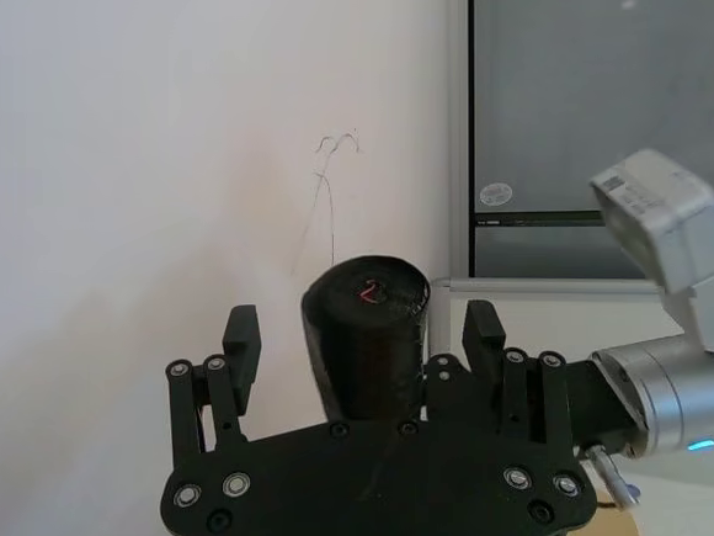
Question: the depth at the surface at x=239, y=346? In metres, please. Round it. Answer in a sentence.
Answer: The range from the camera to the surface at x=239, y=346 is 0.17 m.

Question: In this photo, does the surface at x=591, y=268 lie less than 2.7 m from the point the shot was taken from?
Answer: Yep

Question: Give the depth of the surface at x=187, y=520 relative to the camera. In metres, please. Round it. Answer in a sentence.
Answer: From where the picture was taken, the surface at x=187, y=520 is about 0.10 m away.

